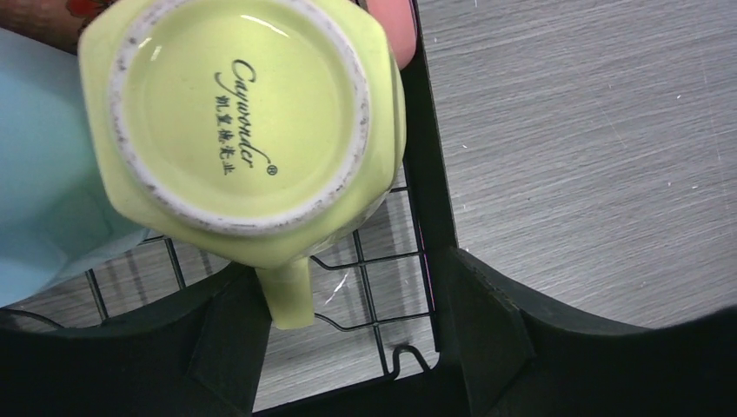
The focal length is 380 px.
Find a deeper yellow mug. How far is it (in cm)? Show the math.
Location: (244, 95)
Opposite edges: (98, 164), (399, 164)
Size in pixels = 399 - 98 = 301 px
Actual size ≈ 6.1 cm
Distance from the camera = focal length × actual size / size in pixels = 380 × 6.1 / 301 = 7.7 cm
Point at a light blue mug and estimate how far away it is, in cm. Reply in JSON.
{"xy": [65, 232], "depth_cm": 9.4}
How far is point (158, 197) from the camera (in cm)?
7.1
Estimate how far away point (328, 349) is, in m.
0.23
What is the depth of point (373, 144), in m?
0.08
